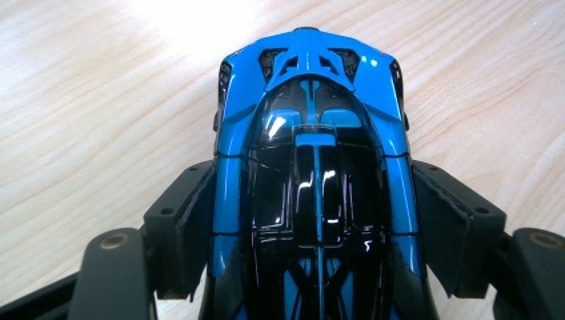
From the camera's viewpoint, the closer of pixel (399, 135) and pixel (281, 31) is pixel (399, 135).
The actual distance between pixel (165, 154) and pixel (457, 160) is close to 136 mm.
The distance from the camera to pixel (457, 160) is 133 mm.
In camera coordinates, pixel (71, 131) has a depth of 143 mm.
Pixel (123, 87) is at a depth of 153 mm.
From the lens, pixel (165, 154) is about 137 mm away.
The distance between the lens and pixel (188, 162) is 135 mm.
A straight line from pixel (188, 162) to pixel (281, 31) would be 92 mm long.
